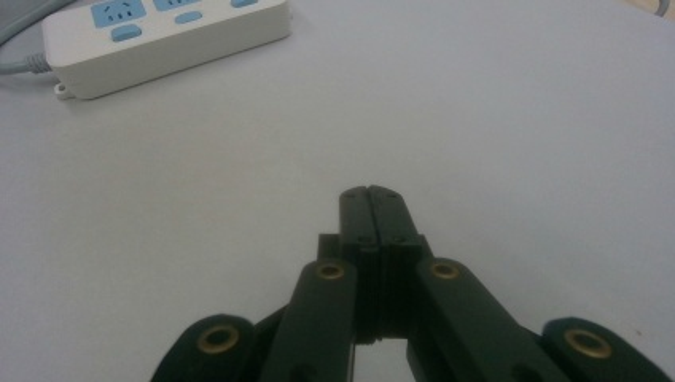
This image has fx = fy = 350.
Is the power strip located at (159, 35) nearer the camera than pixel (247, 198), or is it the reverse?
Pixel (247, 198)

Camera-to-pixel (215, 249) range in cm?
17.8 centimeters

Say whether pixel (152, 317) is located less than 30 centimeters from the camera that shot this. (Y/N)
Y

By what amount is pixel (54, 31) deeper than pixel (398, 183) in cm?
3.5 centimeters

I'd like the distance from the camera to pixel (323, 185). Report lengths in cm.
20.0 centimeters

